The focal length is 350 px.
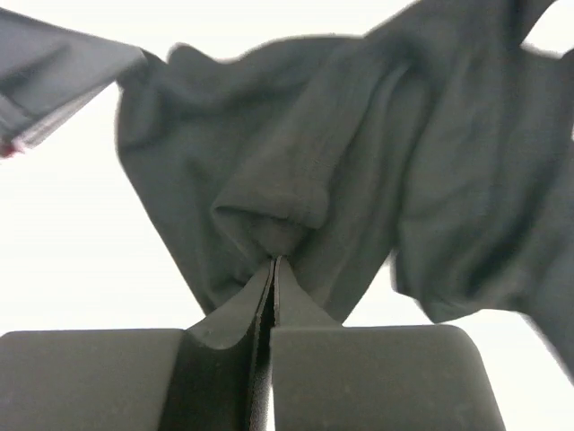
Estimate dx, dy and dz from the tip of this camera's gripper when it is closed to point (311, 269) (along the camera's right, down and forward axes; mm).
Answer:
(18, 9, 44)

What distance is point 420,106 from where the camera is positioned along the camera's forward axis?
0.196 metres

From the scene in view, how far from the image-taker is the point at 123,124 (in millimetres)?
244

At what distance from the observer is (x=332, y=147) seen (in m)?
0.199

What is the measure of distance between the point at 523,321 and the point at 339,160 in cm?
13.0

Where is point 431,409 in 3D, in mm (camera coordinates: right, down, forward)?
(12, 16, 29)

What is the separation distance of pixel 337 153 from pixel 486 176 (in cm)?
7.9

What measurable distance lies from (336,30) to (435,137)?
3.74 inches

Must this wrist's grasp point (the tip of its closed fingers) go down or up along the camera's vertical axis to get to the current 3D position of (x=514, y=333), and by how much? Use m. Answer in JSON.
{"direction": "down", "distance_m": 0.042}

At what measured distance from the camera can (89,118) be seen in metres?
0.284

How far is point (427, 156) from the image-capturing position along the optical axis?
0.190 metres

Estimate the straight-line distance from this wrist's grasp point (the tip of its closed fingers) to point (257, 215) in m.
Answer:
0.055

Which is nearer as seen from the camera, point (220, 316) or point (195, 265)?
point (220, 316)

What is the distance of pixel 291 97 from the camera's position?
21.9cm

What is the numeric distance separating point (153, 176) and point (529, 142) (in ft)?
0.737

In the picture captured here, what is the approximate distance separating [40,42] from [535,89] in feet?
0.832

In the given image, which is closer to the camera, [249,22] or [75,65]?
[75,65]

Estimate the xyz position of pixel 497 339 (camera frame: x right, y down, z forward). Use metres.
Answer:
(0.112, 0.065, 0.188)

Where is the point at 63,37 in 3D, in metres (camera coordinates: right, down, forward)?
(-0.116, -0.093, 0.179)

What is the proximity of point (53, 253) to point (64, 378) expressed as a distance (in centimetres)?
31.4

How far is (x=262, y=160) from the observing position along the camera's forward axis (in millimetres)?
201

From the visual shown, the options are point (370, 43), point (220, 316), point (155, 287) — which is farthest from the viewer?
point (155, 287)

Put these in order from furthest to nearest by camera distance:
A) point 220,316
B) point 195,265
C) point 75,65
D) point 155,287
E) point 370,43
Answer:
point 155,287 → point 195,265 → point 370,43 → point 75,65 → point 220,316

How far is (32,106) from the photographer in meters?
0.163

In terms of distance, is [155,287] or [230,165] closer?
[230,165]

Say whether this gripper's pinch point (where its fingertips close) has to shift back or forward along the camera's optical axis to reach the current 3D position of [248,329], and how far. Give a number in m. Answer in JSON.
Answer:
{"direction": "back", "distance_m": 0.073}

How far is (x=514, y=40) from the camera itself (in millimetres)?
188
